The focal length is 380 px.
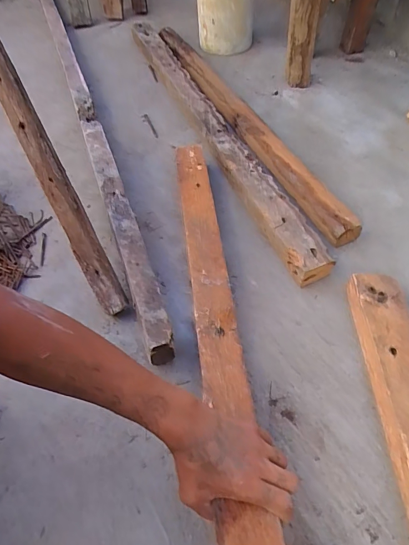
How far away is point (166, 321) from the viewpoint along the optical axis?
0.546 meters

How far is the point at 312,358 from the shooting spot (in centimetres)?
55.7

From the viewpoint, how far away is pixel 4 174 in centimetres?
89.5

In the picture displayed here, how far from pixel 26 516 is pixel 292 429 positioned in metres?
0.340

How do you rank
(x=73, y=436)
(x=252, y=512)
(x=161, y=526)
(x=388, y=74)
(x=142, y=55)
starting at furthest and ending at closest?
(x=142, y=55)
(x=388, y=74)
(x=73, y=436)
(x=161, y=526)
(x=252, y=512)

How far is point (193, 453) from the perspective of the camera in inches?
14.83

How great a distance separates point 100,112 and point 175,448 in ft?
3.203

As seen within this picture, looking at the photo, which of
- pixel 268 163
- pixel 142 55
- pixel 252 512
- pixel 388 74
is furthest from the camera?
pixel 142 55

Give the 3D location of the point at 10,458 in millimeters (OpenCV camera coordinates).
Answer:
(-252, 241, 507)

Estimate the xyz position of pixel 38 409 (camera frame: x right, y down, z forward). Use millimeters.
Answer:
(-230, 190, 541)

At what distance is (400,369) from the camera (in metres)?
0.486

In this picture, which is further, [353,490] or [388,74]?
[388,74]

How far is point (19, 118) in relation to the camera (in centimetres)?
59.4

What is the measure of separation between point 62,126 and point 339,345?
91.1 cm

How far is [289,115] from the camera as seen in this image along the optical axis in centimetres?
98.7

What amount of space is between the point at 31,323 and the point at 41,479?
0.274 meters

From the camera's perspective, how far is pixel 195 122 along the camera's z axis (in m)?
0.919

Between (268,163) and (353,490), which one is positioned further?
(268,163)

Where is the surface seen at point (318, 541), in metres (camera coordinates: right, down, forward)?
(0.127, 0.300, 0.433)

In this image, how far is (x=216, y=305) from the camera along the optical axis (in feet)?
1.840

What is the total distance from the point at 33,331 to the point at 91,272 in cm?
27.3

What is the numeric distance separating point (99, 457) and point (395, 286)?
0.483 metres

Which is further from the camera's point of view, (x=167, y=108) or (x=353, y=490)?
(x=167, y=108)
